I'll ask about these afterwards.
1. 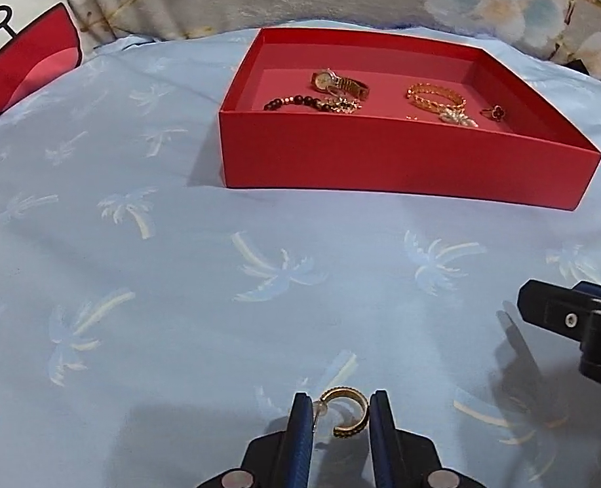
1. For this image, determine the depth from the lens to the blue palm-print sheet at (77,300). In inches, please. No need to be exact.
7
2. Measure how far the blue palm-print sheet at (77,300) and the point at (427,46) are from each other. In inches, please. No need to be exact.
16
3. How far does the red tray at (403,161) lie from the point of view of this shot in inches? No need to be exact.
9
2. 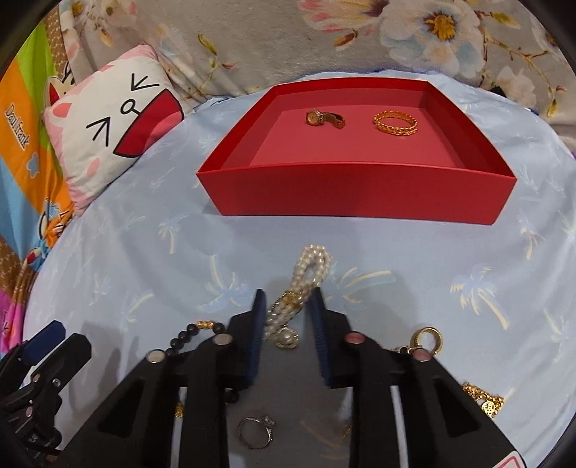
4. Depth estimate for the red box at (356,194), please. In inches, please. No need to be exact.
6
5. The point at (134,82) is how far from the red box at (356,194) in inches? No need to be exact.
21
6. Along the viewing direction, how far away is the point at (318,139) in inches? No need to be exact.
9
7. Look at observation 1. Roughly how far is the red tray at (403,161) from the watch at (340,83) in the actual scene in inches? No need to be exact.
7
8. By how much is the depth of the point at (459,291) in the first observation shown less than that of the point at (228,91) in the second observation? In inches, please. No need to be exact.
10
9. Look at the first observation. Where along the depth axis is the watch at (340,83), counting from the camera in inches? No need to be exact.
14
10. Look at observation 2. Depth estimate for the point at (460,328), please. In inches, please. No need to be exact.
4
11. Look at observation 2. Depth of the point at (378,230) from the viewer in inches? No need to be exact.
6
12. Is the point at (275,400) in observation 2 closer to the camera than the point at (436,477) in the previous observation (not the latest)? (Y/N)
N
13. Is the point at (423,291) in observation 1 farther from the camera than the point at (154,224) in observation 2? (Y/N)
N
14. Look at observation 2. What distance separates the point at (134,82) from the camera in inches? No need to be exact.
12
